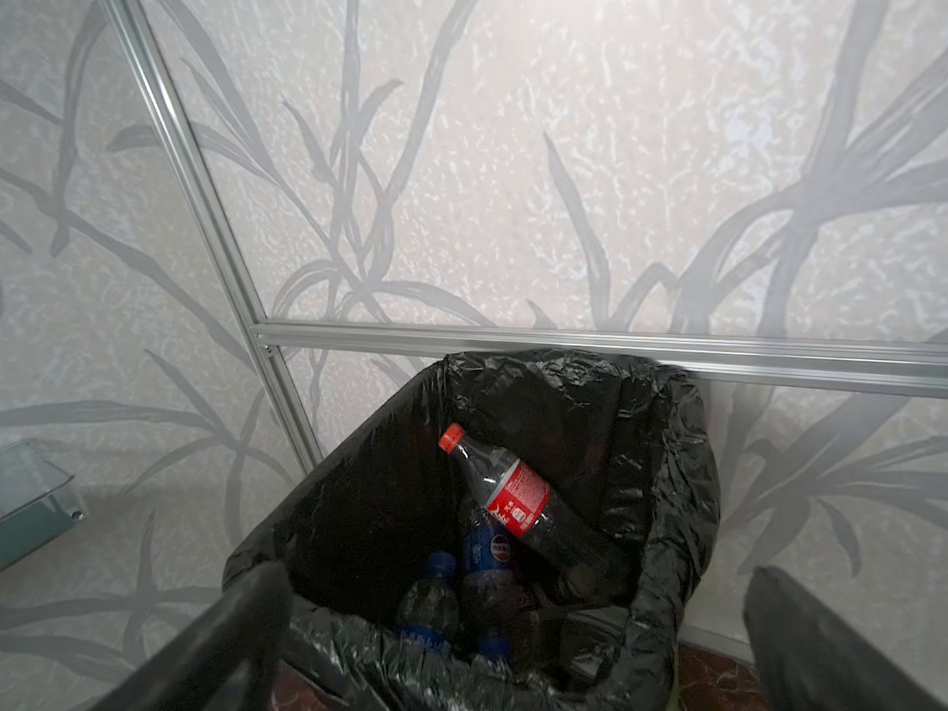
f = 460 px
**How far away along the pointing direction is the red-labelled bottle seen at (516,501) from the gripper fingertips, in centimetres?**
Around 29.0 centimetres forward.

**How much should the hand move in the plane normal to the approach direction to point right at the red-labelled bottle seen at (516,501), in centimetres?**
It's 0.9 centimetres right and 28.6 centimetres down in the gripper's frame.

